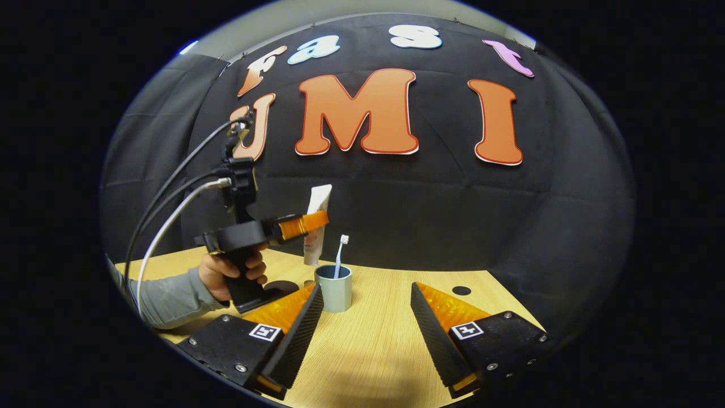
How far does the cup @ (334, 288) lie from the point of view of this shot?
(A) 551 mm
(B) 170 mm
(C) 306 mm
(D) 94 mm
Answer: (C)
Camera distance of pixel (468, 237)?
(A) 461 mm
(B) 872 mm
(C) 244 mm
Answer: (A)
how far away is the wooden desktop @ (385, 340) from the camera in this shot
(A) 227 mm
(B) 148 mm
(C) 348 mm
(D) 534 mm
Answer: (A)
What's the camera depth reading for the toothbrush @ (337, 265)?
(A) 356 mm
(B) 163 mm
Answer: (A)
Distance between the cup @ (334, 288) and the toothbrush @ (337, 265) please
(A) 62 mm
(B) 38 mm
Answer: (A)
